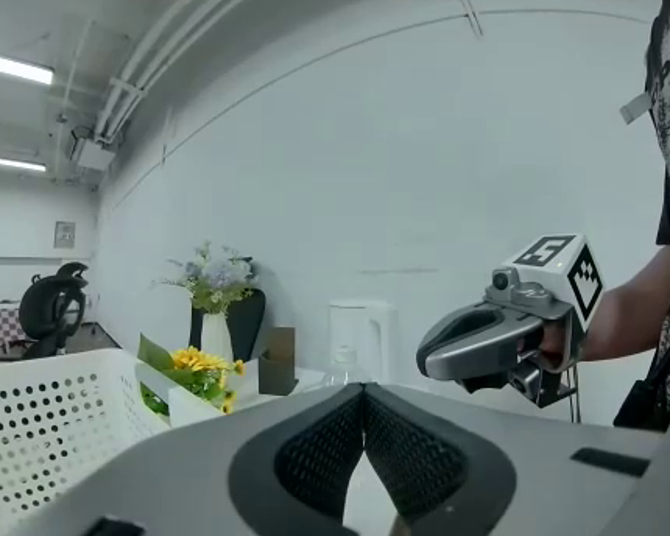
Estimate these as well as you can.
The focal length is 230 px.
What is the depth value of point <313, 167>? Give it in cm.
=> about 99.3 cm
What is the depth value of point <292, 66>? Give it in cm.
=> about 109.1 cm
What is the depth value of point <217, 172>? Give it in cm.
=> about 137.5 cm
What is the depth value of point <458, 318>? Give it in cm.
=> about 20.6 cm
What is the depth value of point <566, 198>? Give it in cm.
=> about 51.7 cm
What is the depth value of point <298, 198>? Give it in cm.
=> about 103.4 cm
